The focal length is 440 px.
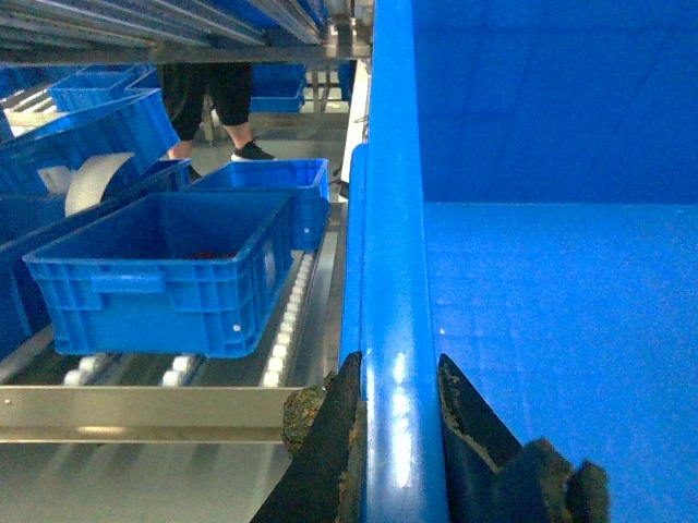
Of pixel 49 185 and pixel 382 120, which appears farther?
pixel 49 185

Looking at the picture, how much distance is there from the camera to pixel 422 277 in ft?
0.359

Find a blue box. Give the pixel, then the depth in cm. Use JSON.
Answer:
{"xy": [164, 274], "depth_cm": 58.5}

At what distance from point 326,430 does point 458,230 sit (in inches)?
9.65

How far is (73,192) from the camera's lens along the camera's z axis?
84.5 centimetres

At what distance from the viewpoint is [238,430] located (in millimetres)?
583

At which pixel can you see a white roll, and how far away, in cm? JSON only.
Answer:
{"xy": [93, 179], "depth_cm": 85.5}

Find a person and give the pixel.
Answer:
(235, 89)

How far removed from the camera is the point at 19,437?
0.604 meters

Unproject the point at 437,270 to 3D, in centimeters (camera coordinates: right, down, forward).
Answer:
(5.0, -0.1, 28.4)

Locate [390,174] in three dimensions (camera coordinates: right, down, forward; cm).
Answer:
(0.9, -2.7, 12.2)

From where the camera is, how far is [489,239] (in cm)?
29.6

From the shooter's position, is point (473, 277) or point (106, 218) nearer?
point (473, 277)

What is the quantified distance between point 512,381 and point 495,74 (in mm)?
166

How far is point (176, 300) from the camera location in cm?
61.1

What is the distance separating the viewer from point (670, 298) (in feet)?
0.897

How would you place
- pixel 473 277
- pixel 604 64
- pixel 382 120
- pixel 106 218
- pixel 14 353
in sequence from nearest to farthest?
pixel 382 120, pixel 604 64, pixel 473 277, pixel 14 353, pixel 106 218

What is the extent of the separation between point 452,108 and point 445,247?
0.088m

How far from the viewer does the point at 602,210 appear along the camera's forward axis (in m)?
0.310

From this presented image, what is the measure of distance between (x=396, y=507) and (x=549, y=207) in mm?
281
